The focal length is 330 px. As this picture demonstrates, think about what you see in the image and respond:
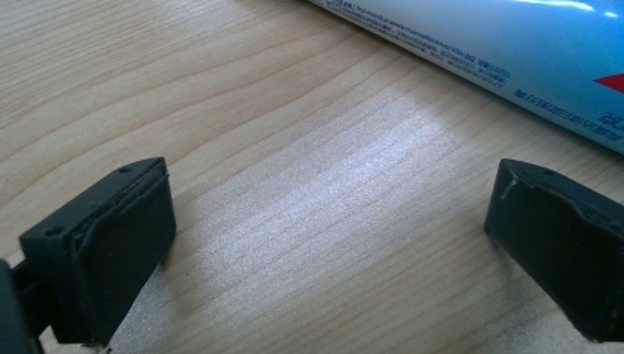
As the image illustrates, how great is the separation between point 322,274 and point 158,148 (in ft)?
0.219

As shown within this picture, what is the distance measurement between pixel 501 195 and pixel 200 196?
83 mm

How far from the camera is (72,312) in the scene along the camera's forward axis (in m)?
0.057

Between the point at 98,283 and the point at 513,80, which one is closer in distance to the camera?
the point at 98,283

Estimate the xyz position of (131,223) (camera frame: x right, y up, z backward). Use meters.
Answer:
(-0.039, -0.010, -0.069)

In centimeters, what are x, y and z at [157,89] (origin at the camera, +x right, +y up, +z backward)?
(-5.5, 3.1, -11.6)

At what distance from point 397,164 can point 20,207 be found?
0.118 meters

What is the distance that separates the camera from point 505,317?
0.298 feet

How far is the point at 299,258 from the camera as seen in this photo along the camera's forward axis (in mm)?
95

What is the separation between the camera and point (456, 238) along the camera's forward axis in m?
0.099

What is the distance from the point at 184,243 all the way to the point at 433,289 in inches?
2.89

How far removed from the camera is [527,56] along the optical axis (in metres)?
0.097

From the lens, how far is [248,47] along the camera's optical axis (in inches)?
4.89

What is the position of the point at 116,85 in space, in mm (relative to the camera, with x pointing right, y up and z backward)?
(-70, 33, -116)

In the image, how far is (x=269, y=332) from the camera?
0.286ft

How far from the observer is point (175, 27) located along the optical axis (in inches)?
5.01

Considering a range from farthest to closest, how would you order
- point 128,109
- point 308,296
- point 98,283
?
point 128,109 > point 308,296 > point 98,283

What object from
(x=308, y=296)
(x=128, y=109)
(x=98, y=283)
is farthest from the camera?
(x=128, y=109)

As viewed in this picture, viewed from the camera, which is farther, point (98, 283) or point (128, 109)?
point (128, 109)

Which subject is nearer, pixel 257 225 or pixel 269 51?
pixel 257 225

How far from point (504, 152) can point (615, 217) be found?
0.191ft

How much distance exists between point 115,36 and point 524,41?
0.142 metres

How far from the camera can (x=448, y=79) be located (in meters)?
0.122
